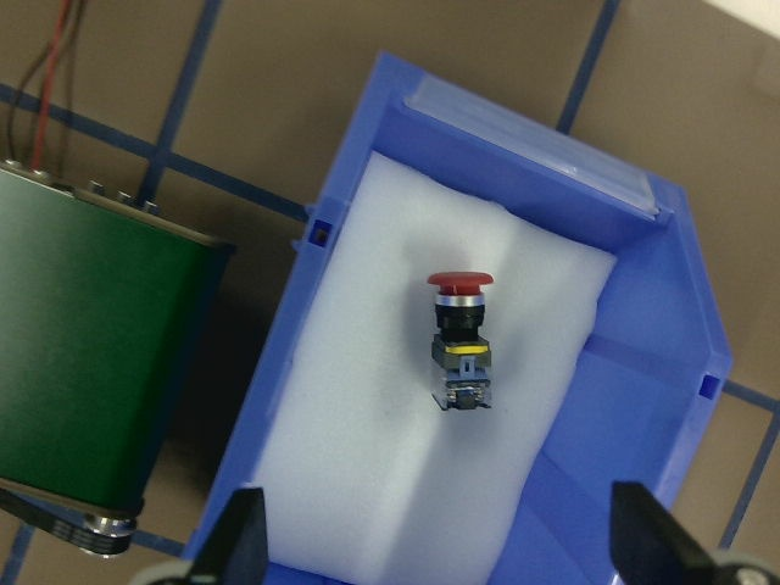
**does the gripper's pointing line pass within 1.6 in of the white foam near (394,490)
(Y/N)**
N.

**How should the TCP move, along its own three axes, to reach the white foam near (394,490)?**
Left 0.4 in, down 3.6 in, forward 7.7 in.

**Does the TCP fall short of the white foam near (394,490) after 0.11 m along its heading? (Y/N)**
Y.

